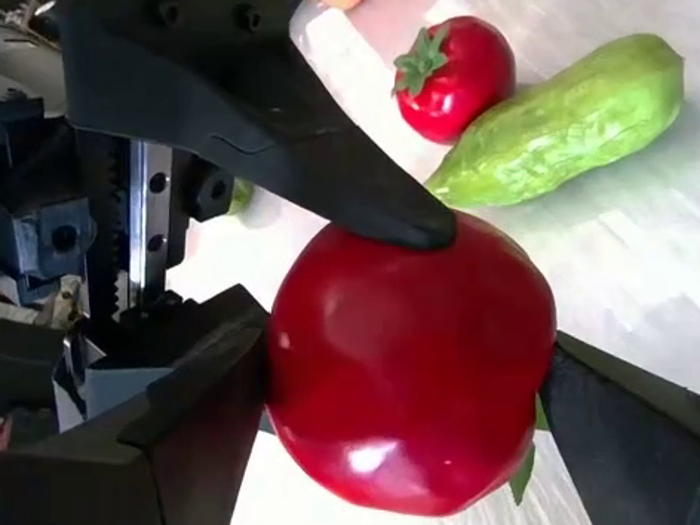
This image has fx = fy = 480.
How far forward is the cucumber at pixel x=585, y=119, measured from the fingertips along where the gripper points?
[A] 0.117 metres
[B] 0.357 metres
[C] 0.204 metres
A
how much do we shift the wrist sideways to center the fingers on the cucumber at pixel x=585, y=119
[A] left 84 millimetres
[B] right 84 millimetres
B
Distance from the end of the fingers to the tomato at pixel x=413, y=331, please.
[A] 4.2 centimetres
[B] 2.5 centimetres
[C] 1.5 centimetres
B
